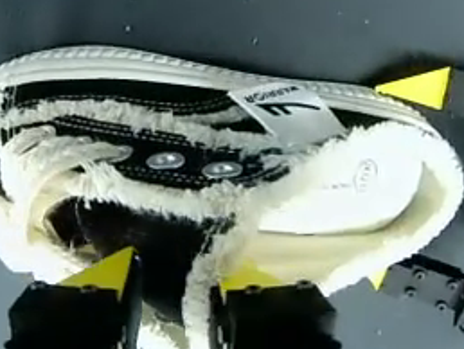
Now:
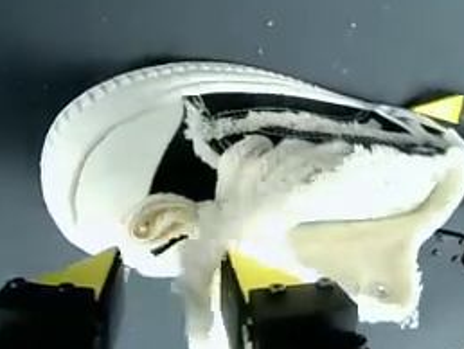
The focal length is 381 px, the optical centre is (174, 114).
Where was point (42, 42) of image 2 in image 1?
out of view
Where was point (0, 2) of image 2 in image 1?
out of view
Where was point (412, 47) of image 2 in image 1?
[371, 2]
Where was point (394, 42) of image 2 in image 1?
out of view
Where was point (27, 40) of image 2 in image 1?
out of view
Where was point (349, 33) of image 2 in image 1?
out of view
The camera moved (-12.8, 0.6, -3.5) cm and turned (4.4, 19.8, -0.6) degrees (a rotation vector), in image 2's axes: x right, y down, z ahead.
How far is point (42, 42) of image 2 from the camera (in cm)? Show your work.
Match in image 1: out of view, so can't triangulate
Estimated depth ≈ 17.8 cm
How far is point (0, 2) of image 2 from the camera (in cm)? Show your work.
Match in image 1: out of view, so can't triangulate
Estimated depth ≈ 17.0 cm
